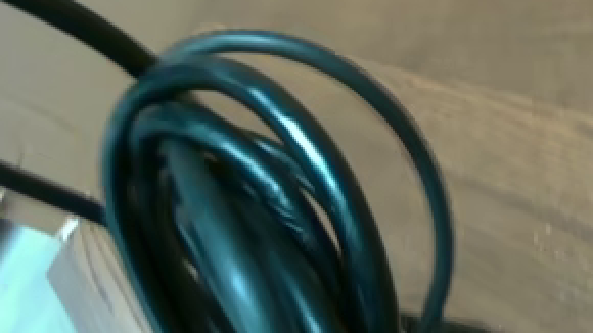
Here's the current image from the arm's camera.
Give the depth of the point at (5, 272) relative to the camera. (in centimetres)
367.5 cm

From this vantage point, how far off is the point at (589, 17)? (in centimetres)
47.9 cm

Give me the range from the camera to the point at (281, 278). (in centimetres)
7.6 cm

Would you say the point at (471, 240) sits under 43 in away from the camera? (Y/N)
Y

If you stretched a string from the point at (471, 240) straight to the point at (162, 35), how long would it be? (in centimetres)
66.5 cm

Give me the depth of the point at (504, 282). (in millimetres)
434 mm

